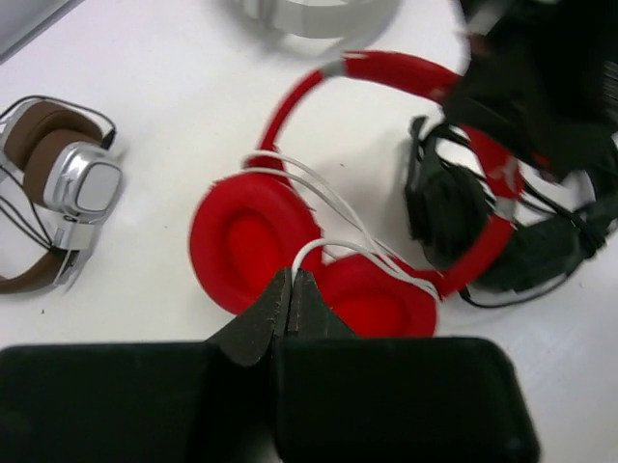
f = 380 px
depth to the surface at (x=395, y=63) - 21.0 centimetres.
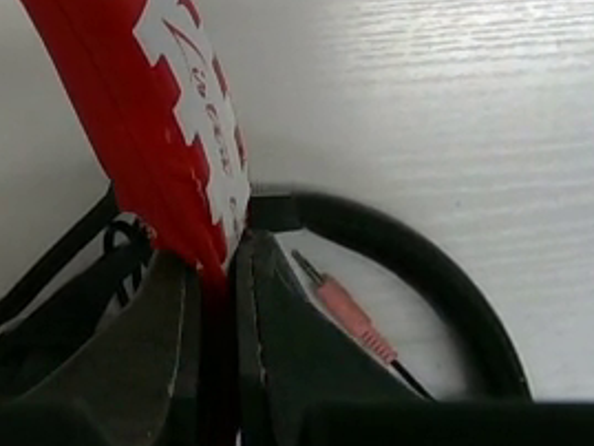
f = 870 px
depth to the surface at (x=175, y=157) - 11.6 centimetres.
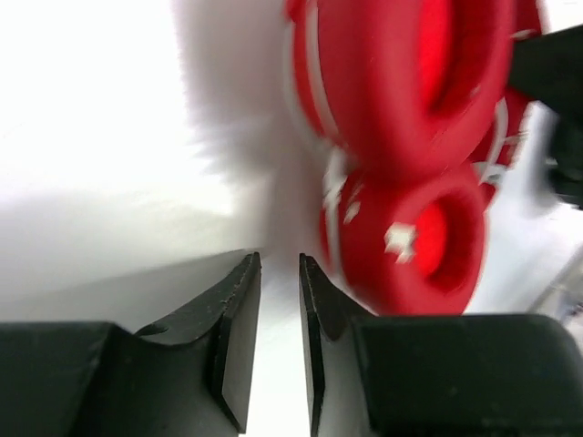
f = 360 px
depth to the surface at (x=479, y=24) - 11.8 centimetres.
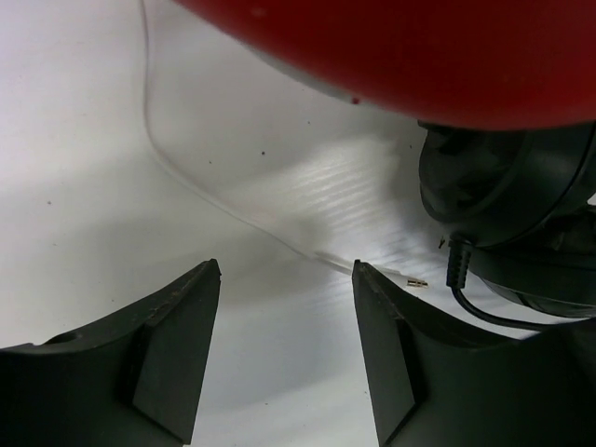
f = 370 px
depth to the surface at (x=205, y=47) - 15.4 centimetres.
